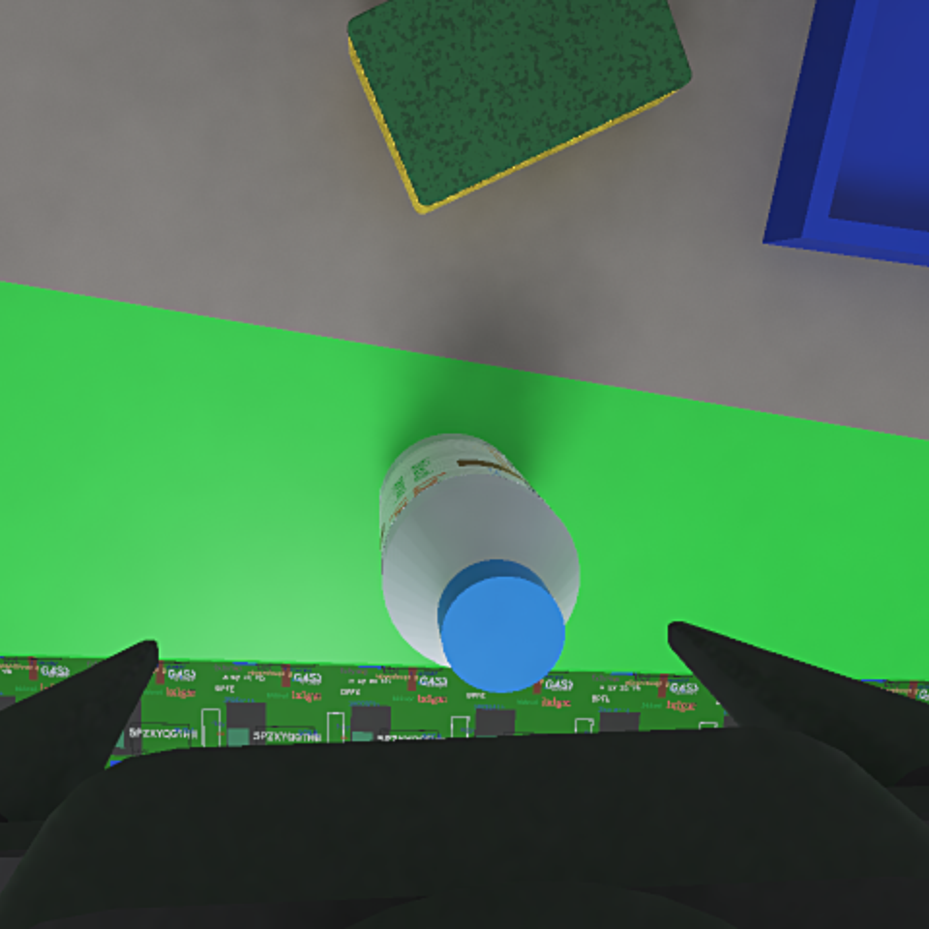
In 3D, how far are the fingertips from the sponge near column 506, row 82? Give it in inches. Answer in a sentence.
The separation between the fingertips and the sponge near column 506, row 82 measures 7.6 in.

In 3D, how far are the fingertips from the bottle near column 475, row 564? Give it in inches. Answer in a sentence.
The separation between the fingertips and the bottle near column 475, row 564 measures 2.0 in.

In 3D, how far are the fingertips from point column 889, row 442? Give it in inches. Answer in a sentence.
The separation between the fingertips and point column 889, row 442 measures 10.1 in.

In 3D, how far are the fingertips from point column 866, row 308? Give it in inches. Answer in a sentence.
The separation between the fingertips and point column 866, row 308 measures 9.9 in.

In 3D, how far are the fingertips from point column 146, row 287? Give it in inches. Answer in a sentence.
The separation between the fingertips and point column 146, row 287 measures 7.9 in.

